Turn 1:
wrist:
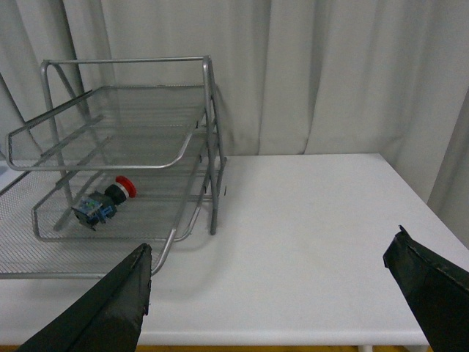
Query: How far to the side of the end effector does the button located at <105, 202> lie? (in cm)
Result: left 18.0
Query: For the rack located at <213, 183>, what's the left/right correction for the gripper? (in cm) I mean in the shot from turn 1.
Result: left 4.7
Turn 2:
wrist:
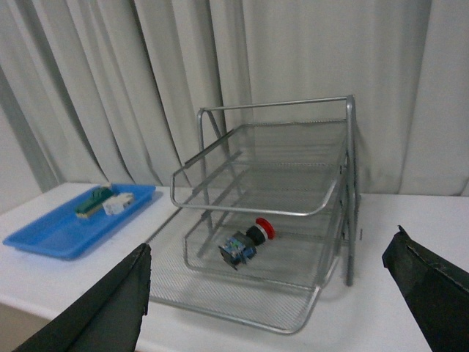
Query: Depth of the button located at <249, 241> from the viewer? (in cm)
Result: 51.1
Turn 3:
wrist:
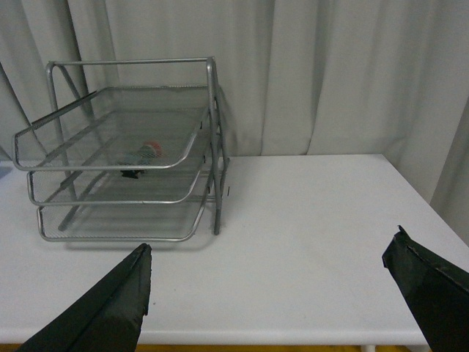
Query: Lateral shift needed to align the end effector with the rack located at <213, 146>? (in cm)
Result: left 4.5
